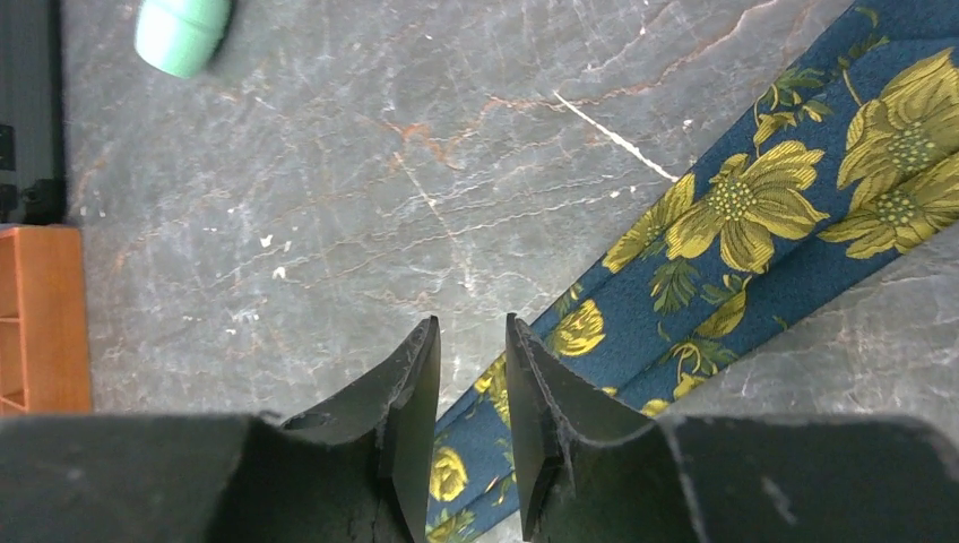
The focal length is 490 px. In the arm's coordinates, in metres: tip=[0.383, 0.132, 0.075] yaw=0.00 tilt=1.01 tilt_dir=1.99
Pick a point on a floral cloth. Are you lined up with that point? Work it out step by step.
Floral cloth: pixel (820, 189)
Where the gripper would land, going straight down: (552, 314)
Gap right in the picture ≈ 0.089 m
Gap up in the picture ≈ 0.041 m
Picture right, in the arm's axes = (cos(yaw), sin(yaw)) = (cos(0.00), sin(0.00)) = (1.000, 0.000)
Picture up, in the arm's axes = (-sin(yaw), cos(yaw)) = (0.000, 1.000)
Move = gap right * picture right + gap up * picture up = 0.089 * (1.000, 0.000) + 0.041 * (0.000, 1.000) = (0.089, 0.041) m
Goal = tip + move = (0.383, 0.132) + (0.089, 0.041) = (0.472, 0.173) m
Length of the move = sqrt(0.089^2 + 0.041^2) = 0.098 m
Lined up (within 0.02 m)? 0.098 >= 0.02, so no
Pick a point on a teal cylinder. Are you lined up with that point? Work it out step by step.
Teal cylinder: pixel (181, 25)
Where the gripper would land, going straight down: (552, 314)
Gap right in the picture ≈ -0.236 m
Gap up in the picture ≈ 0.172 m
Picture right, in the arm's axes = (cos(yaw), sin(yaw)) = (cos(0.00), sin(0.00)) = (1.000, 0.000)
Picture up, in the arm's axes = (-sin(yaw), cos(yaw)) = (0.000, 1.000)
Move = gap right * picture right + gap up * picture up = -0.236 * (1.000, 0.000) + 0.172 * (0.000, 1.000) = (-0.236, 0.172) m
Goal = tip + move = (0.383, 0.132) + (-0.236, 0.172) = (0.147, 0.304) m
Length of the move = sqrt((-0.236)^2 + 0.172^2) = 0.292 m
Lined up (within 0.02 m)? 0.292 >= 0.02, so no
